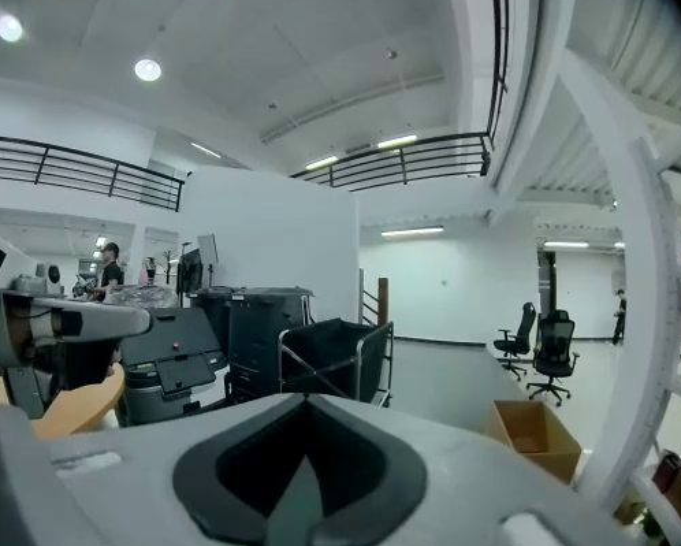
Looking at this photo, is the spot at pixel <275, 345> or the spot at pixel <343, 147> farther from where the picture was taken? Answer in a sentence.
For the spot at pixel <275, 345> versus the spot at pixel <343, 147>, the deeper object is the spot at pixel <343, 147>.

At which pixel can you see a cart, and how far away, in feet? Not visible? Then just say "null".
<332, 349>, 3.4 ft

is the spot at pixel <205, 286> further away than 19 ft from cam
Answer yes or no.
No.

